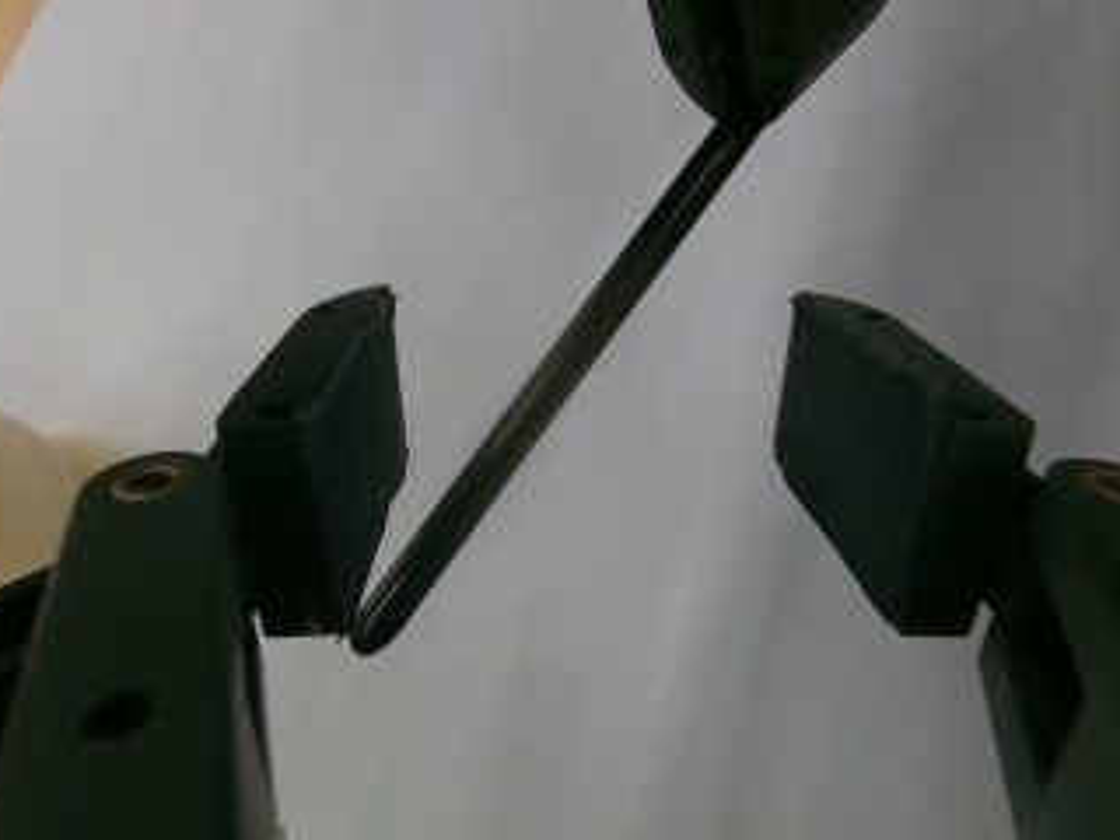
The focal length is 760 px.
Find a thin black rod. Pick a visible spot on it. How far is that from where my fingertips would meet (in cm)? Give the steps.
Where the fingertips would meet: pixel (582, 387), depth: about 10.8 cm
Thin black rod: pixel (593, 327), depth: about 10.5 cm
Ahead = object depth - fingertip depth = 10.5 - 10.8 = -0.3 cm
Right of the fingertips: about 0.1 cm
Down from the fingertips: about -0.8 cm
Total distance = sqrt(ahead^2 + right^2 + down^2) = sqrt((-0.3)^2 + 0.1^2 + (-0.8)^2) = 0.9 cm
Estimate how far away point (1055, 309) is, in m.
0.177
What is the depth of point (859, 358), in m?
0.094
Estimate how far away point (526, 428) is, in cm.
9.4
